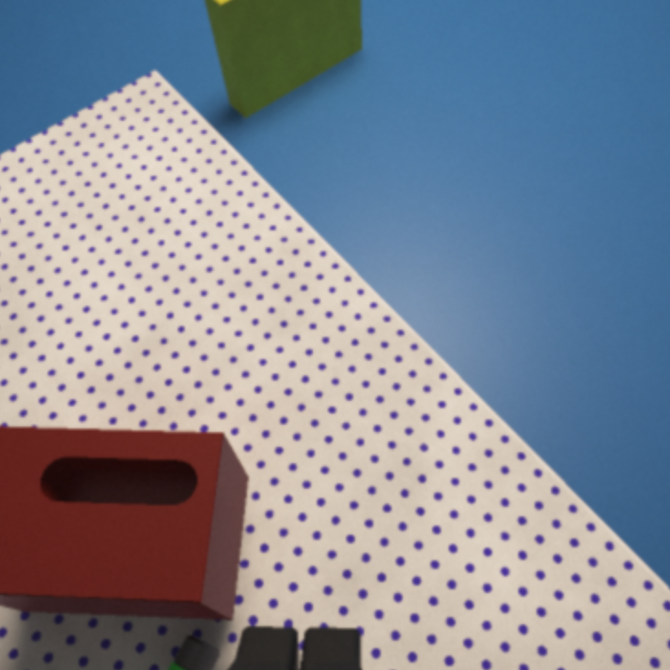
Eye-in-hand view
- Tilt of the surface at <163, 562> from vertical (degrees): 90 deg
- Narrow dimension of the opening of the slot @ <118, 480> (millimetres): 15 millimetres
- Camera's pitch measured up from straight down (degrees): 28 deg
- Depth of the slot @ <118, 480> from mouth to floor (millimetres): 15 millimetres
